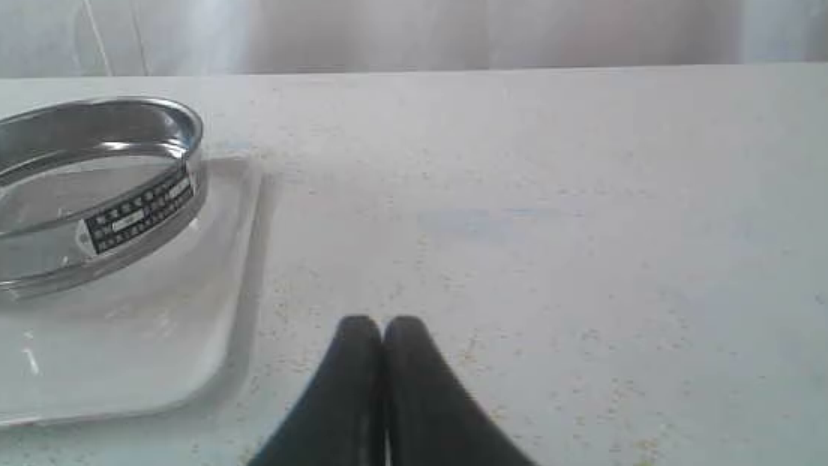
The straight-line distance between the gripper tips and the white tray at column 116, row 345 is 330 millimetres.
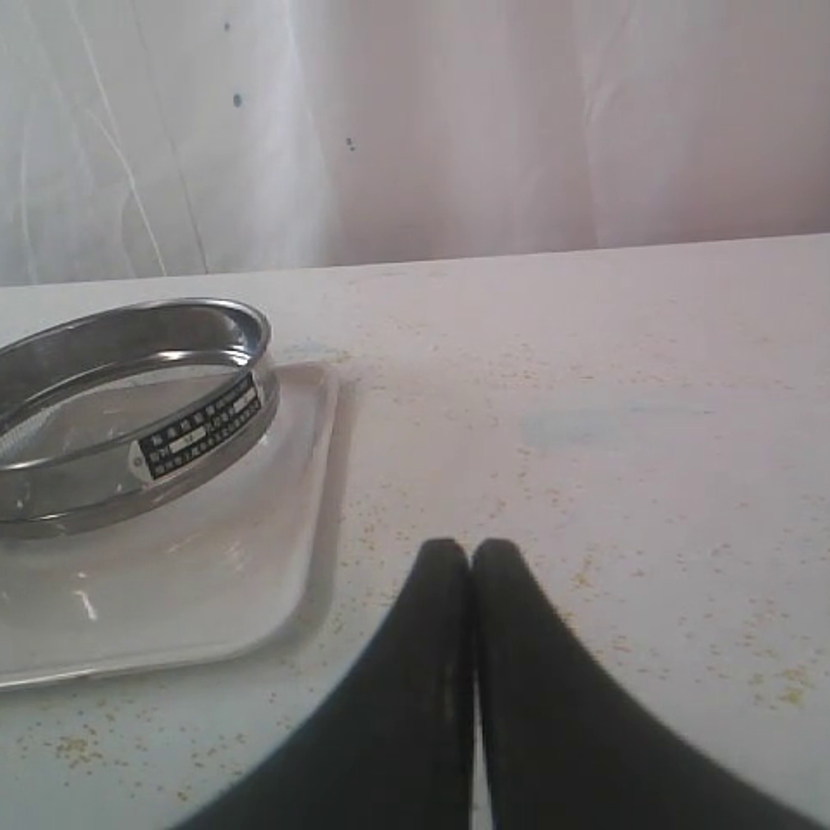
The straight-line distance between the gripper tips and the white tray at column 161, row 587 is 334 millimetres.
